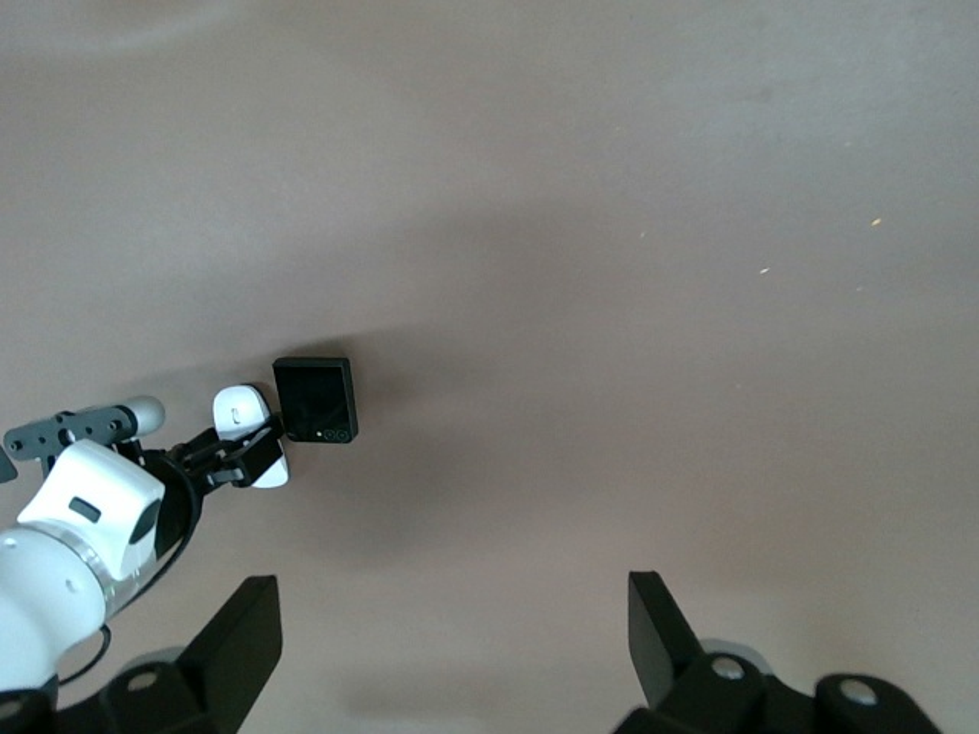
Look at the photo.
side-to-side offset of the phone near x=314, y=386 from fingertips
(in cm) Answer: 15.2 left
how far is the phone near x=314, y=386 in front of gripper along the direction its pointing
(in cm) Just the number. Answer: 39.1
